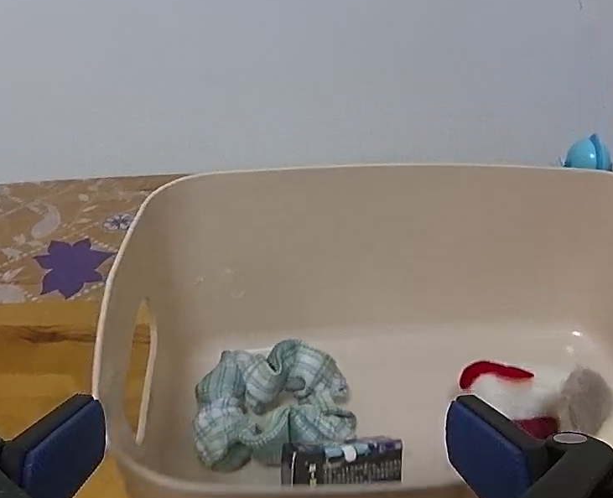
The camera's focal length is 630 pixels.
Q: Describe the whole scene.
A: A beige bin with a handle opening in its side stands in front of a plain pale wall, with a patterned yellow-brown cloth to its left. Inside it are a green plaid scrunchie, a small dark box and a fuzzy red, white and grey item. Two dark blue and black gripper fingers show at the bottom of the view.
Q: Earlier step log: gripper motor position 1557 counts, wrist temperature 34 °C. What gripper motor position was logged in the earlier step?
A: The logged gripper motor position was 1557 counts.
Q: Depth estimate for pixel column 160, row 487, please. (in mm)
A: The camera's distance to pixel column 160, row 487 comes out to 163 millimeters.
Q: pixel column 422, row 86 further from lens than pixel column 219, row 213
(yes/no)
A: yes
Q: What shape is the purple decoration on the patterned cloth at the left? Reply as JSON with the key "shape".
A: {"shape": "flower"}
Q: Which is farther out, pixel column 286, row 234 or pixel column 210, row 42?
A: Of the two, pixel column 286, row 234 and pixel column 210, row 42, the farther is pixel column 210, row 42.
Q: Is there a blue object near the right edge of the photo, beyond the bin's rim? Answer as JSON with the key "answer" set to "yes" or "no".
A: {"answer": "yes"}
Q: In this picture, how far from the camera is the beige bin at column 363, row 226? (in mm)
A: Looking through the camera, the beige bin at column 363, row 226 is about 352 millimeters away.
